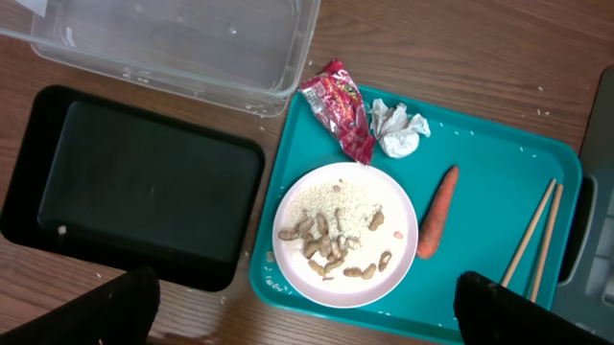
Input: Starting at the gripper's fingertips, how far do you go along each camera axis (x right, y down, z forward) to get to the carrot? Answer in centimeters as x, y, z.
Output: 15.9, 4.0, 30.2
Input: Please determine the vector pointing from the gripper's fingertips to the red wrapper, with components in centimeters along the camera axes (x right, y down, z forward).
Output: 3.0, -13.1, 28.9
